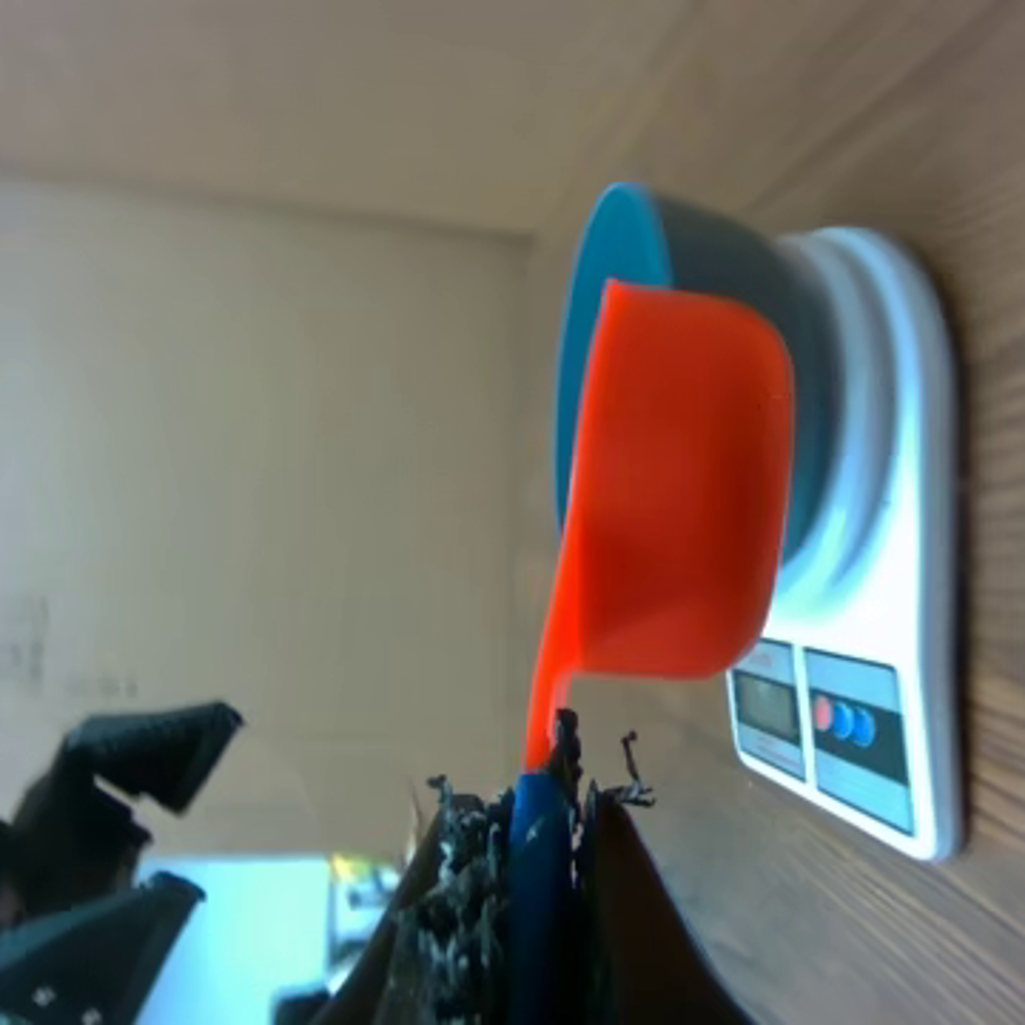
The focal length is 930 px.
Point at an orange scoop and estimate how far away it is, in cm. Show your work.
Position in the image: (676, 508)
Edges: (566, 524), (779, 560)
Span in pixels = sqrt((779 - 566)^2 + (560 - 524)^2) = 216 px
Real span: about 2.9 cm
Depth = focal length * real span / span in pixels = 930 * 2.9 / 216 = 12.5 cm
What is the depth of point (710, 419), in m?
0.12
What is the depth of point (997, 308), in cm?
28.8
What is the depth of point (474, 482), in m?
1.14
